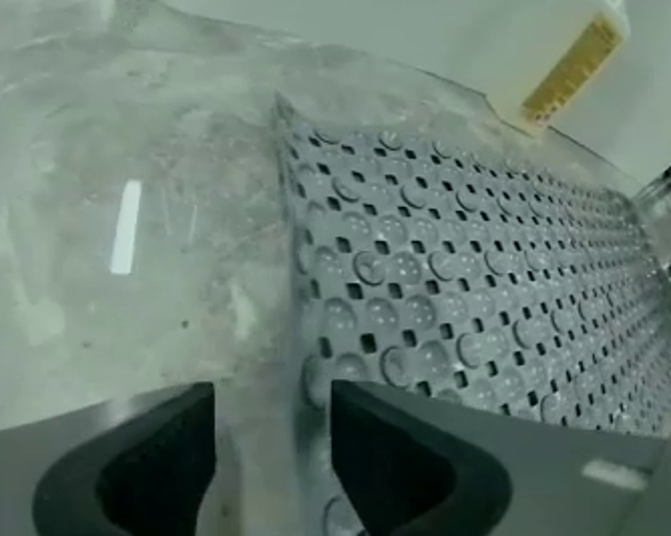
distance the surface at column 555, row 199 and the surface at column 107, row 352 42.8 centimetres
what's the real distance the surface at column 246, row 31 to the surface at column 416, row 326 32.6 centimetres
Which is farther out, the surface at column 246, row 31 or the surface at column 203, row 324? the surface at column 246, row 31
how far away is the surface at column 416, row 326 from the camera in this shot 15.7 centimetres
Straight-line distance, the surface at column 191, row 304 to the surface at column 31, row 111? 18.5 centimetres
